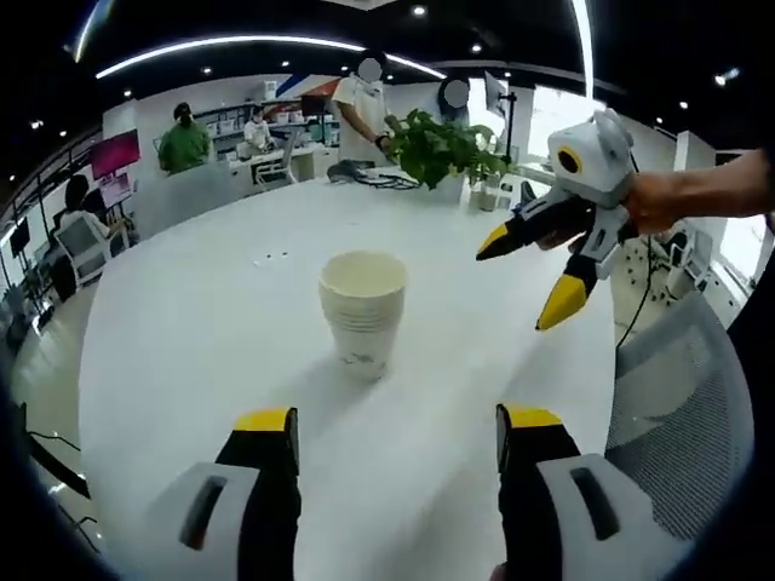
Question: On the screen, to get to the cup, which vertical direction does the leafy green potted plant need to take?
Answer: down

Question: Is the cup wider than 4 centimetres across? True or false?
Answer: true

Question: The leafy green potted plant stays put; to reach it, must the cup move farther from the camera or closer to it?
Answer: farther

